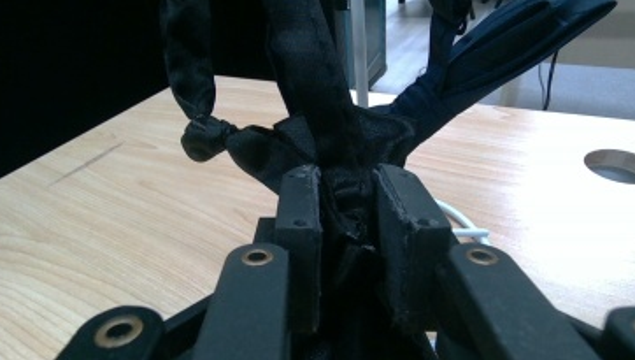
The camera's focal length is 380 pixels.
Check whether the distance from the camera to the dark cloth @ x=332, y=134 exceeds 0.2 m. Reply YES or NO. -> NO
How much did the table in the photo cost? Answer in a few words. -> Can't tell from the photo
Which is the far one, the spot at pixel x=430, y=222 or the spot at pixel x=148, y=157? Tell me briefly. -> My answer is the spot at pixel x=148, y=157.
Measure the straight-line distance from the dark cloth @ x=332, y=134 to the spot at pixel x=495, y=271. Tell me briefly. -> Close to 0.059 m.
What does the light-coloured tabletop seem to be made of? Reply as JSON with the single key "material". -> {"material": "wood"}
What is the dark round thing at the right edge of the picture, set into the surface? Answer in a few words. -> A hole in the tabletop
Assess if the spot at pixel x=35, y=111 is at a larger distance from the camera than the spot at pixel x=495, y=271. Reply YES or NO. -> YES
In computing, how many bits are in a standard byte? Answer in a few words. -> Eight bits
